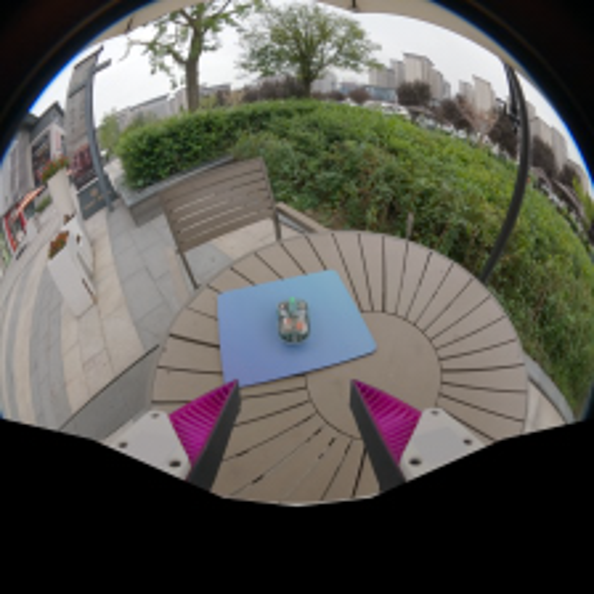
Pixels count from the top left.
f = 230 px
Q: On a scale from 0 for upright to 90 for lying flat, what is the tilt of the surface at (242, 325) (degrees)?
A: 88
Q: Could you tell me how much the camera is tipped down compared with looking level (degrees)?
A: 49
